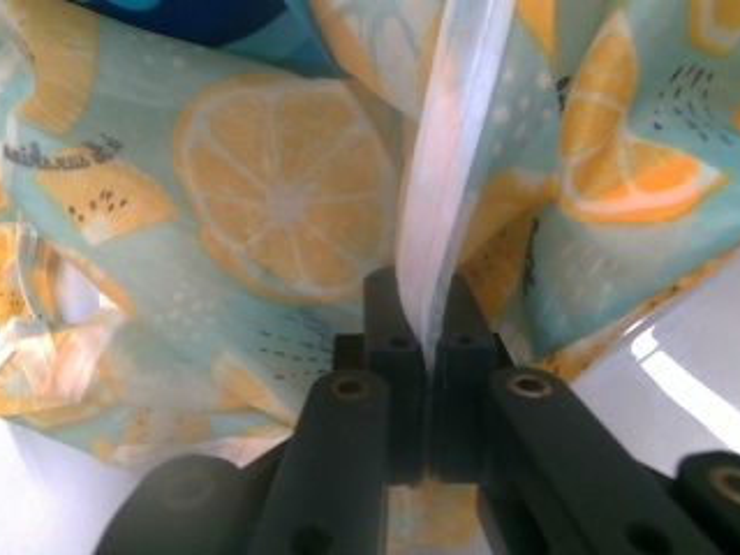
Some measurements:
Check: point (193, 243) nearer than 2.3in to camera? Write 1 for yes and 0 for no.
0
Please give distance of point (234, 176) from point (553, 343).
3.2in
What distance is there between point (193, 243) and point (646, 225)?
3.9in
Point (299, 93): less than 3in from camera? Write 1 for yes and 0 for no.
0
Find the distance between point (234, 176) and the camera.
4.7in
